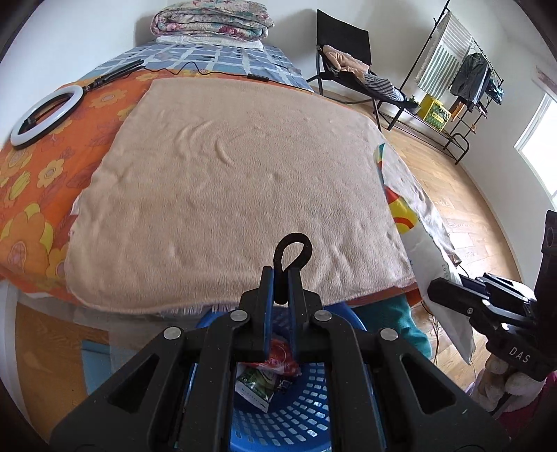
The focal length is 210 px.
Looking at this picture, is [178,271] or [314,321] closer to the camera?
[314,321]

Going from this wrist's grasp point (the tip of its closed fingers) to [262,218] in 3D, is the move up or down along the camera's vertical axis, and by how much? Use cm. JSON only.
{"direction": "up", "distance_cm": 3.6}

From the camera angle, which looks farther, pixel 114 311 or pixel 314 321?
pixel 114 311

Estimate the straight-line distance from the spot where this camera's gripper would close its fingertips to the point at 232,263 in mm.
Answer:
90

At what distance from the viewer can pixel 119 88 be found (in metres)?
0.358

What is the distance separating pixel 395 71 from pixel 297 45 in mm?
1000

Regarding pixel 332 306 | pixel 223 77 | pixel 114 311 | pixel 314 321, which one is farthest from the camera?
pixel 223 77

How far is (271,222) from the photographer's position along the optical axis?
9.82 inches

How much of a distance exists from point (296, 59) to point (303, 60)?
69mm

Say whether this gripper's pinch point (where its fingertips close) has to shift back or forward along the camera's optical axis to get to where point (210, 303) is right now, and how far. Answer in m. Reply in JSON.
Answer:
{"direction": "forward", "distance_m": 0.042}

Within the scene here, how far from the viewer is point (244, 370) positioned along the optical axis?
0.326 meters

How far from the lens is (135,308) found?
156 millimetres

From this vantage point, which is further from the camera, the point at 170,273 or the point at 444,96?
the point at 444,96

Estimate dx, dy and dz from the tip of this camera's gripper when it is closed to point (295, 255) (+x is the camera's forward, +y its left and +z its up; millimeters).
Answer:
(104, -18, -4)

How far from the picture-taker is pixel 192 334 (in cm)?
6.8

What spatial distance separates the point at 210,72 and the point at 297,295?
0.654m

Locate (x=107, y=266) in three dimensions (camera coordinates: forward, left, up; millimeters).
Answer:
(157, 169, -46)

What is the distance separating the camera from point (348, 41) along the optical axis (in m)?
1.206

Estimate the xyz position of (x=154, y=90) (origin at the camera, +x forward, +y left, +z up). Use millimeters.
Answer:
(357, 282, 289)

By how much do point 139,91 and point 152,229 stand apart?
40.7 cm

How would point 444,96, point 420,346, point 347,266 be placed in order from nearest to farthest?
point 347,266 < point 420,346 < point 444,96

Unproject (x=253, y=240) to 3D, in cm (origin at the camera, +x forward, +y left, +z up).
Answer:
(22.9, 2.8, -2.3)

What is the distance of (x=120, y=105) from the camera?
1.034 ft

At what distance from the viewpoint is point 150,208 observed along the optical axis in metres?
0.208

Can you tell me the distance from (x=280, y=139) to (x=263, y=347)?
34.5cm

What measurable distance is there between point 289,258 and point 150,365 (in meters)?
0.190

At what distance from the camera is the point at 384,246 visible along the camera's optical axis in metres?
0.288
